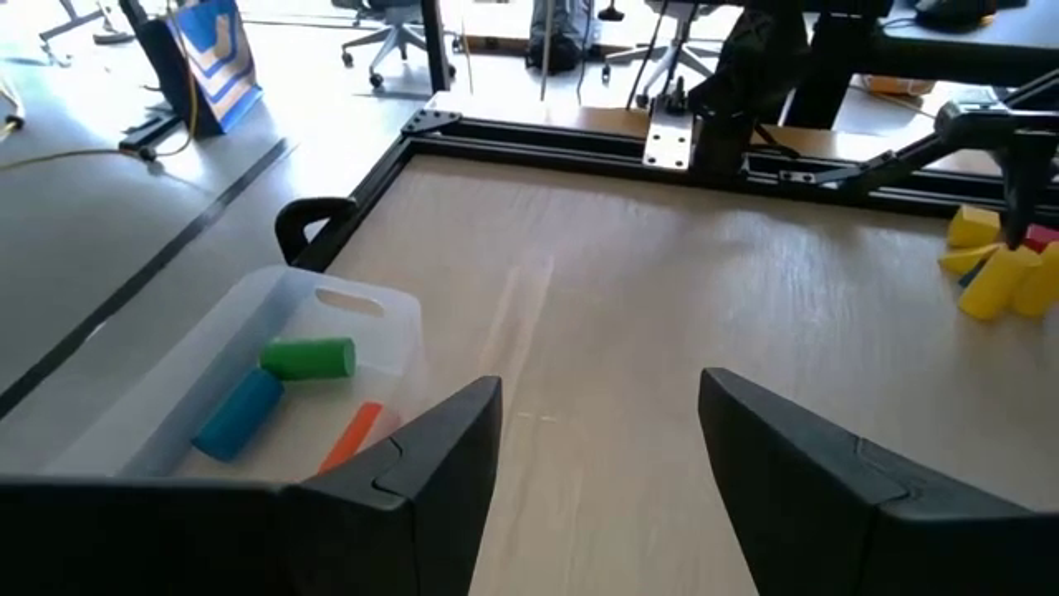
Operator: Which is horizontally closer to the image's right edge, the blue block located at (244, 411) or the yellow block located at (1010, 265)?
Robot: the yellow block
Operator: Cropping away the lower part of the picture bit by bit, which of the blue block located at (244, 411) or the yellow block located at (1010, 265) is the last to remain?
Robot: the yellow block
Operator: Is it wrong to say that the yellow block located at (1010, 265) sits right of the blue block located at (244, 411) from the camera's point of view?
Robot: no
